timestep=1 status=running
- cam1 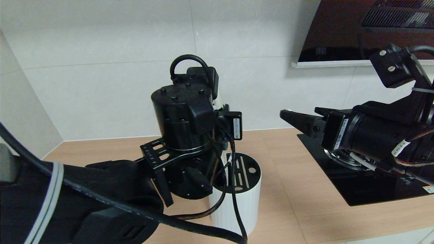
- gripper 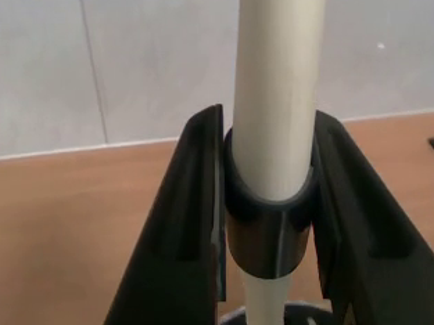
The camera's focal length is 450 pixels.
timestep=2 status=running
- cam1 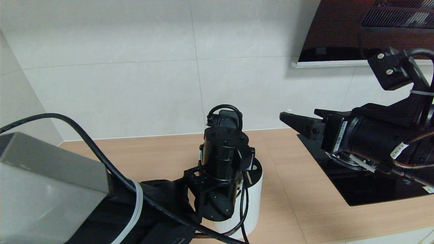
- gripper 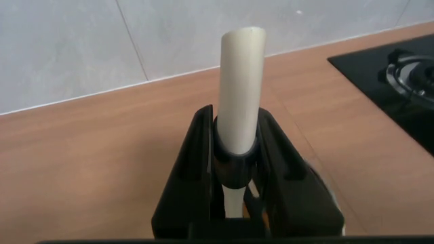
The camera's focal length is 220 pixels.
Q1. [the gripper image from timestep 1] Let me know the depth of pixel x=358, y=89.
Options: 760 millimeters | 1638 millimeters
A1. 760 millimeters

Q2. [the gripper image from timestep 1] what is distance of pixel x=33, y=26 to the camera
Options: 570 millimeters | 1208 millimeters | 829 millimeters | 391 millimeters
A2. 570 millimeters

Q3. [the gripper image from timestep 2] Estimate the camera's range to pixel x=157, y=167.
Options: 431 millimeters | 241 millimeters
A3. 431 millimeters

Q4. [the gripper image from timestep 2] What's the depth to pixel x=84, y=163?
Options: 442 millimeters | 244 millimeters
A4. 442 millimeters

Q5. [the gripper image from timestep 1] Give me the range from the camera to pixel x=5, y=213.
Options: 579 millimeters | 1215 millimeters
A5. 579 millimeters

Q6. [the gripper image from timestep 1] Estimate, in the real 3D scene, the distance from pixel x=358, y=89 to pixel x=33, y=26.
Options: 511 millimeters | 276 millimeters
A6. 511 millimeters

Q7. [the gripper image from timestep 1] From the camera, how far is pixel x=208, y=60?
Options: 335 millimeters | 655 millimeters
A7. 655 millimeters

